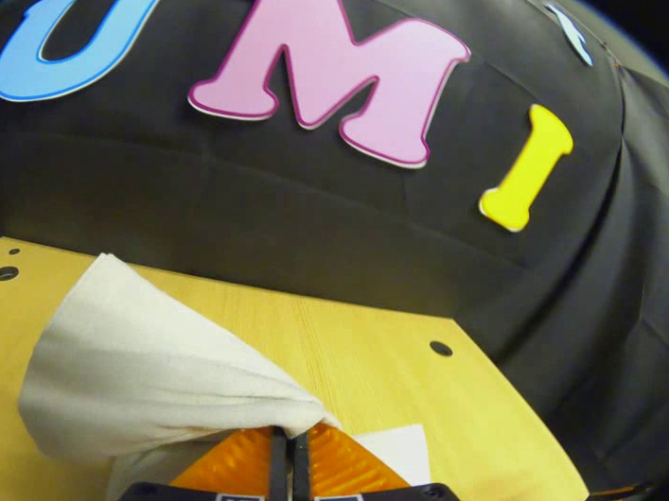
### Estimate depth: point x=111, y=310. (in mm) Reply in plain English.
Close to 114 millimetres.

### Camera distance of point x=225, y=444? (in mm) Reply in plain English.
It's about 86 millimetres away.

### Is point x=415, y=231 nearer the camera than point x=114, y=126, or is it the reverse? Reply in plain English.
Point x=114, y=126 is nearer the lens.

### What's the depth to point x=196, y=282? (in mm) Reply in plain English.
About 462 millimetres from the camera.

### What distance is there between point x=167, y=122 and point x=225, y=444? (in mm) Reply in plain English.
roughly 404 millimetres

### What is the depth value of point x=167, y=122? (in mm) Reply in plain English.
Point x=167, y=122 sits about 320 millimetres away.

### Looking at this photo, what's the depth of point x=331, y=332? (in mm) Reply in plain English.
It's about 473 millimetres away.

